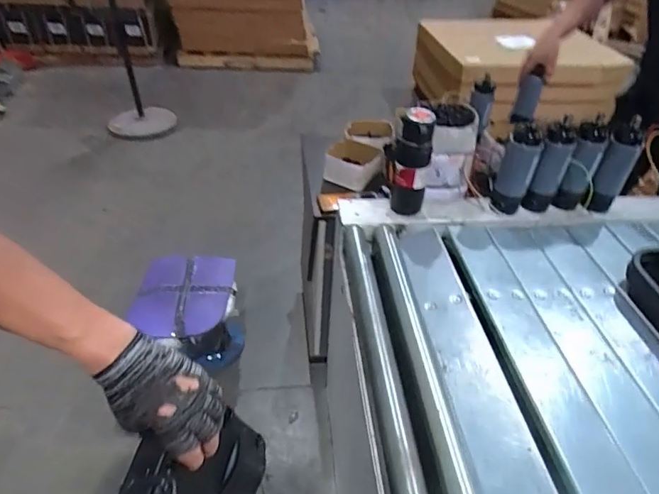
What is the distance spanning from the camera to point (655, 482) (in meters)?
0.601

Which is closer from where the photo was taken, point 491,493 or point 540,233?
point 491,493

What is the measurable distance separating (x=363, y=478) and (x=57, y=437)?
2.922 ft

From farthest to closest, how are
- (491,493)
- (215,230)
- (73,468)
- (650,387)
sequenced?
(215,230) → (73,468) → (650,387) → (491,493)

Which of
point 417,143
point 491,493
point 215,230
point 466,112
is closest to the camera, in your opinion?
point 491,493

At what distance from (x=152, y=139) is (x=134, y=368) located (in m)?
2.243

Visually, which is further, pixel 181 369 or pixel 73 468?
pixel 73 468

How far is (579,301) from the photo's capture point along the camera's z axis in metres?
0.866

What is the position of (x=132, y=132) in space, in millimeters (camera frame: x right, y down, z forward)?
(-1063, -621, 2505)

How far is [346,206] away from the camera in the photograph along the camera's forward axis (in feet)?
3.589

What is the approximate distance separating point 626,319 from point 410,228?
465 mm

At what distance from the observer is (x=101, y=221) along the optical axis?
87.54 inches

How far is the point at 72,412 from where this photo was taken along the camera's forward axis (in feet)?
4.589

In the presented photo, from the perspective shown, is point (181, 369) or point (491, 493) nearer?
point (181, 369)

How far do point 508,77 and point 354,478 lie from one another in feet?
7.399

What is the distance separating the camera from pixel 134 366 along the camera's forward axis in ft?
1.512

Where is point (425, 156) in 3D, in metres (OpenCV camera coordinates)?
(0.202, -0.192, 0.956)

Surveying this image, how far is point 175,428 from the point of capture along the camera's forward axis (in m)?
0.449

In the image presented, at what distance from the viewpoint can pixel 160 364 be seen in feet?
1.554

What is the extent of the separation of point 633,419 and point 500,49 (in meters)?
2.407

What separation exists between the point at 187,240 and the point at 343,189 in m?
1.185

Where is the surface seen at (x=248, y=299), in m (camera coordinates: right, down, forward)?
(-0.350, 0.225, 1.984)

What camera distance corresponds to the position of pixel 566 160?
3.382 ft
